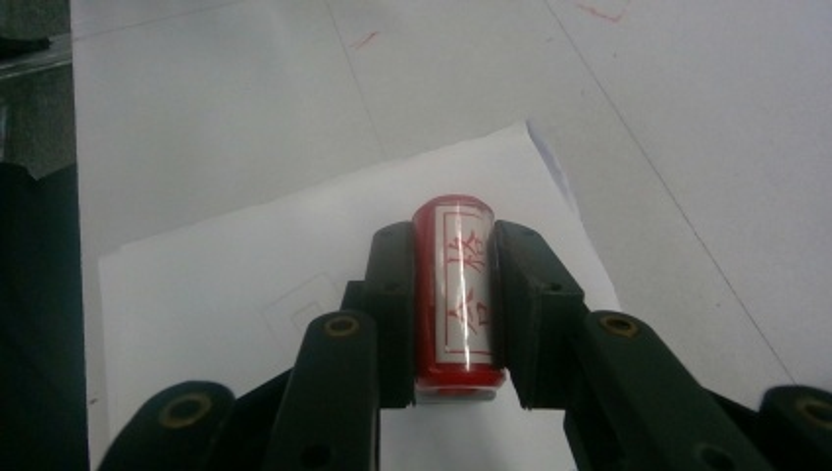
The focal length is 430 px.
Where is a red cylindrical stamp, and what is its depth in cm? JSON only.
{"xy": [458, 366], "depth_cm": 8.6}
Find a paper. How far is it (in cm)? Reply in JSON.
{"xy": [218, 289], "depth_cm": 13.3}
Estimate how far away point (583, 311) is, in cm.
7.5
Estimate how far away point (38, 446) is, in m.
0.19
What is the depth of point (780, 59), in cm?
17.5
